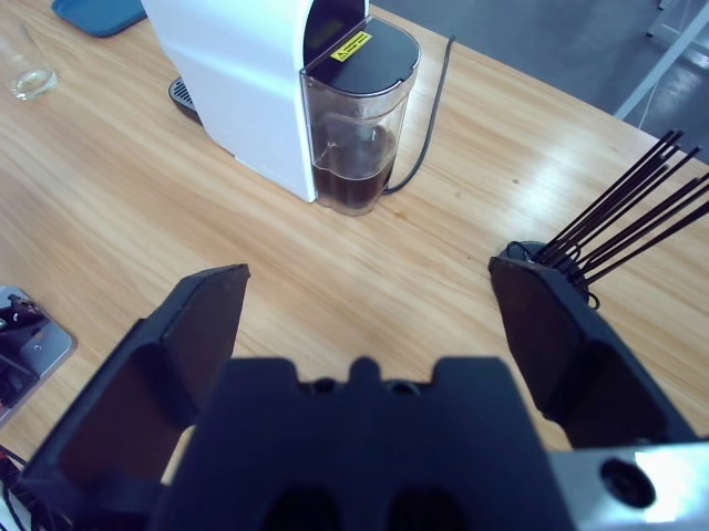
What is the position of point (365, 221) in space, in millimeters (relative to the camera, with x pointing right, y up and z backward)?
(2, 75, -413)

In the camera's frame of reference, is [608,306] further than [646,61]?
No

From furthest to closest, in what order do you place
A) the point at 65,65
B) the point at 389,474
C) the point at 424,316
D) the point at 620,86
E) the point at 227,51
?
the point at 620,86, the point at 65,65, the point at 424,316, the point at 227,51, the point at 389,474

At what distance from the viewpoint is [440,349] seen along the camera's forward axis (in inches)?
13.92

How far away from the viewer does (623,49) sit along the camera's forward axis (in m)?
1.959

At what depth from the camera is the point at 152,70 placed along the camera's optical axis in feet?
1.652

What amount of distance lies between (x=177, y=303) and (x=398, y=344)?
28.9 centimetres

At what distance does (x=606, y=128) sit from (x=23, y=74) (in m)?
0.900

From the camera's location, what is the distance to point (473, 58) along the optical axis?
558mm

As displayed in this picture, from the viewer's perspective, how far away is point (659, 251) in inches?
16.62

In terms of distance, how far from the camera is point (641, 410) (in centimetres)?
6.2

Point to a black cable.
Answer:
(434, 111)

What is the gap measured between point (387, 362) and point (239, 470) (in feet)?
1.015

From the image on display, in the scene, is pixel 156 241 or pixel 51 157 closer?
pixel 156 241

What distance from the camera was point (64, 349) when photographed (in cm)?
32.1

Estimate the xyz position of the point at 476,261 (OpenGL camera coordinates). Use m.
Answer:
(0.137, 0.024, -0.400)

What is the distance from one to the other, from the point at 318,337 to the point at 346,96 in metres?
0.228

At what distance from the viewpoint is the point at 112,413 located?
0.062 m
